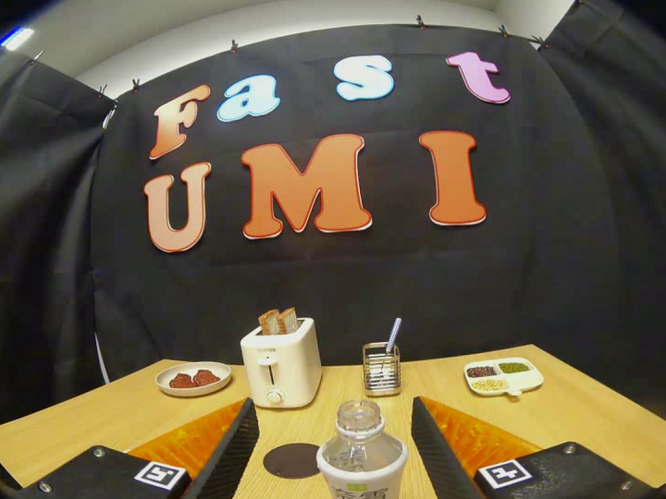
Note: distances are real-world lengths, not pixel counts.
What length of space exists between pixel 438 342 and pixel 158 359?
90.7 cm

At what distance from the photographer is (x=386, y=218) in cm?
72.9

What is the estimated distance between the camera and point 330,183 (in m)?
0.759

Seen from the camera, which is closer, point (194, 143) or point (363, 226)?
point (363, 226)

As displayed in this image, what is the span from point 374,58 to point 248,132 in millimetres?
498

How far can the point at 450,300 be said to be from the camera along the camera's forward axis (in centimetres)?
68.8

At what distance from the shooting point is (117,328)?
0.896 metres

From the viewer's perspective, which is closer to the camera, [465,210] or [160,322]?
[465,210]

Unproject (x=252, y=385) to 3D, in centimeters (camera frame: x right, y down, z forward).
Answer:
(-14.6, 27.4, 47.3)

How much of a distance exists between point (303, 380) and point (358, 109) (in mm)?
787

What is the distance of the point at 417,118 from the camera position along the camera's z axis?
2.437 ft

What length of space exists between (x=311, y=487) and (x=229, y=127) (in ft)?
3.400

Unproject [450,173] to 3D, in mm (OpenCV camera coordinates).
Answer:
(294, -228, 712)

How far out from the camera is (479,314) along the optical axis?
67.3 centimetres

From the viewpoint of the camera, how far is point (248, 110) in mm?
862

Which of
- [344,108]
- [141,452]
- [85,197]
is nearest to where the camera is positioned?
[141,452]

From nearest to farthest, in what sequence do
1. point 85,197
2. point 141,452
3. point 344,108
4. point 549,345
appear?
point 141,452, point 549,345, point 344,108, point 85,197

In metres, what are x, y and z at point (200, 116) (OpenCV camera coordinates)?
(-0.468, -0.554, 0.913)

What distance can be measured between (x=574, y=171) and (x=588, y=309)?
1.476ft

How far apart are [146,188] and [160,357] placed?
26.92 inches

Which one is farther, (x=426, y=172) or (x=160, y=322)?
(x=160, y=322)

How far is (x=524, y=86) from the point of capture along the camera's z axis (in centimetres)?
70.6

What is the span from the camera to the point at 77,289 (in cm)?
86.3
